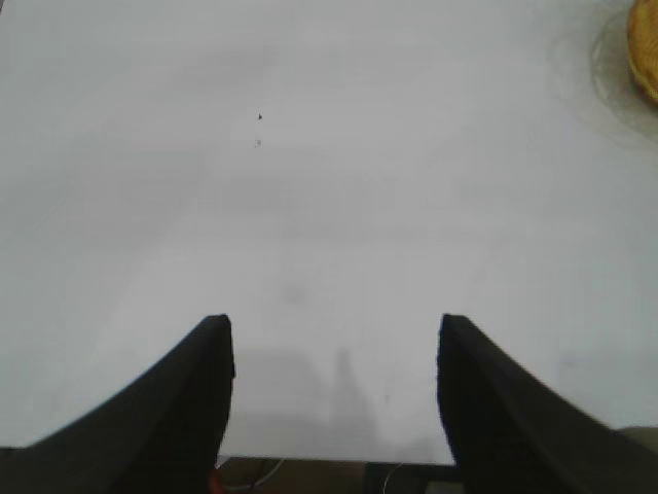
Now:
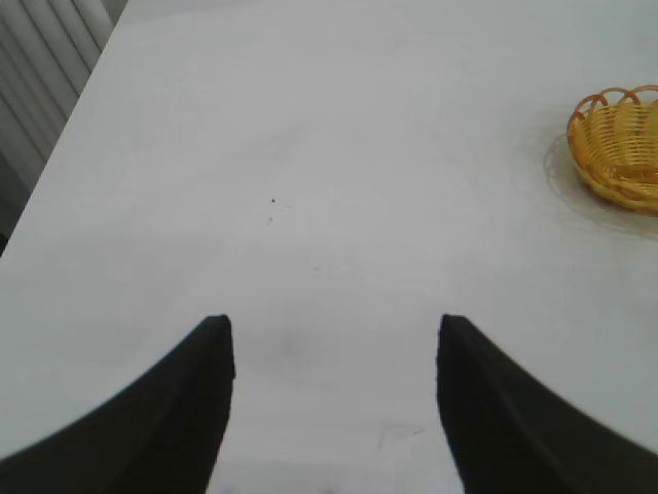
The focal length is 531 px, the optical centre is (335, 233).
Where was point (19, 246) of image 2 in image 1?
out of view
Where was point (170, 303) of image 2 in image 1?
[150, 249]
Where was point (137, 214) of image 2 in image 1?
[100, 137]
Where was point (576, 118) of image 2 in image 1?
[640, 3]
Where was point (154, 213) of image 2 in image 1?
[120, 135]
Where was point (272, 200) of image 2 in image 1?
[259, 116]
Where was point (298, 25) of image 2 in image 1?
out of view
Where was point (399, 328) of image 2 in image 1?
[408, 275]
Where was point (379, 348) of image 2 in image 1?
[386, 299]
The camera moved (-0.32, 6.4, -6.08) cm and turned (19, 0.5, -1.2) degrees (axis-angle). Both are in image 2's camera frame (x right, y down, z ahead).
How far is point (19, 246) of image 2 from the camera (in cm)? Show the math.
Same point in image 1: out of view, so can't triangulate
Depth by eye ≈ 38.7 cm
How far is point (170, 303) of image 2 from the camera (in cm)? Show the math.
Same point in image 1: (150, 249)
Lens distortion: small
Without the rotation = (150, 249) rotated by (-19, -0.5, 1.2) degrees = (130, 430)
Parallax in y = 430 − 303 = 127 px
Pixels from centre = 430 − 233 = 197 px
Depth = (focal length × move down − pixels from centre × move ahead) ÷ parallax = (531 × 6.4 − 197 × (-6.08)) ÷ 127 = (3398.4 − (-1197.76)) ÷ 127 = 4596.16 ÷ 127 = 36.2 cm
